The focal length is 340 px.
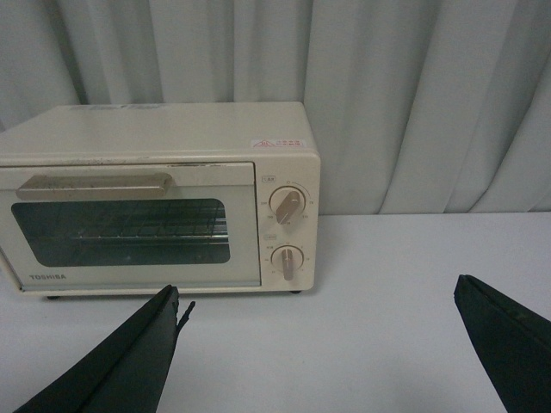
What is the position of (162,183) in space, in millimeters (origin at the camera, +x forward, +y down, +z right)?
(313, -25, -104)

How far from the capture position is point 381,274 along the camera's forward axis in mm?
486

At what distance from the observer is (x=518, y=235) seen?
560 millimetres

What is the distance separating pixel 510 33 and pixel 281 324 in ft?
1.536

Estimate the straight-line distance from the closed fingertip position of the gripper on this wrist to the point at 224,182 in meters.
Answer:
0.245

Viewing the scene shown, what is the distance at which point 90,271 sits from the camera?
39.7 cm

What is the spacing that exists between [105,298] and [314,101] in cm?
39.0

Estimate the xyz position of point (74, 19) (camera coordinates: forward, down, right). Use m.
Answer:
(0.452, -0.255, -0.269)

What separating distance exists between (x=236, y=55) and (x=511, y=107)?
1.312 ft

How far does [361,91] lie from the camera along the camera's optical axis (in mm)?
484

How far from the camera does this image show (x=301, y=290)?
1.499 feet

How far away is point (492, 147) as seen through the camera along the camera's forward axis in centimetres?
52.7

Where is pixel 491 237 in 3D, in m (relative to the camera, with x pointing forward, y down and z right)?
(0.558, 0.043, 0.353)

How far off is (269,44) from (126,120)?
209mm

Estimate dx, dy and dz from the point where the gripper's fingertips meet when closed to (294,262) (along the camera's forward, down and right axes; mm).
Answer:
(292, 37, 12)

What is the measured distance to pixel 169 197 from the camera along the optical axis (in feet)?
1.103

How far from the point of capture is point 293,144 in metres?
0.344

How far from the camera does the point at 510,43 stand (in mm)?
440

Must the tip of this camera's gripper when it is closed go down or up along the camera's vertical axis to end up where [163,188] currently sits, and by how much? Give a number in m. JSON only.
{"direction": "up", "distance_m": 0.042}

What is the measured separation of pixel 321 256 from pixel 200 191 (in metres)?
0.248

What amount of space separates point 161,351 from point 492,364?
0.275 ft

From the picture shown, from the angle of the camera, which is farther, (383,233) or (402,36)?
(383,233)

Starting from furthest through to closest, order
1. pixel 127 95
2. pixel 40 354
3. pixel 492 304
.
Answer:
pixel 127 95, pixel 40 354, pixel 492 304

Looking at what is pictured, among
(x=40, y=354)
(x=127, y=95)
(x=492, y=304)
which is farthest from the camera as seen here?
(x=127, y=95)

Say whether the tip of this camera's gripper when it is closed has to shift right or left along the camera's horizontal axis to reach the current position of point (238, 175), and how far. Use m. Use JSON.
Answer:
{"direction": "left", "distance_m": 0.045}

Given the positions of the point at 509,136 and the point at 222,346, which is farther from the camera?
the point at 509,136
